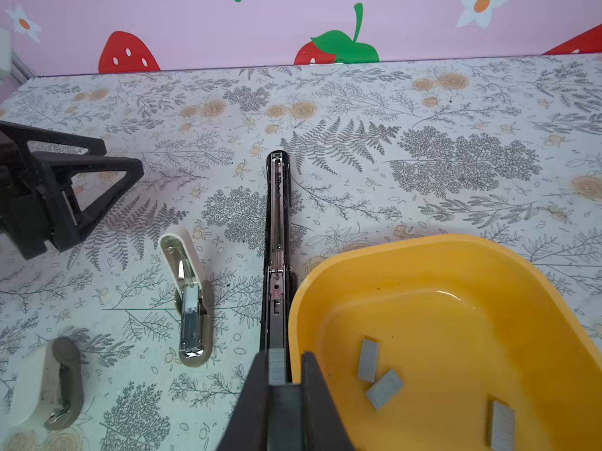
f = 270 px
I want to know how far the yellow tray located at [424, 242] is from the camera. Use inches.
I'd say 7.6 inches.

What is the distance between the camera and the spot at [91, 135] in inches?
16.4 inches.

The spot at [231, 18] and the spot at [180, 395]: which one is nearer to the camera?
Going with the spot at [180, 395].

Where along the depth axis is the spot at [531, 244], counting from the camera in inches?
The depth is 10.1 inches.

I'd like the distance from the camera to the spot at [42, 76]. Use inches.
Depth: 23.1 inches.

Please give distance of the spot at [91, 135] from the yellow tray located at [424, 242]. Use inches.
Around 20.0 inches, point to point.

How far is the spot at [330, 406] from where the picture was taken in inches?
2.8 inches or so.

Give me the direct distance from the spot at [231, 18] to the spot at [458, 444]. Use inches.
22.9 inches

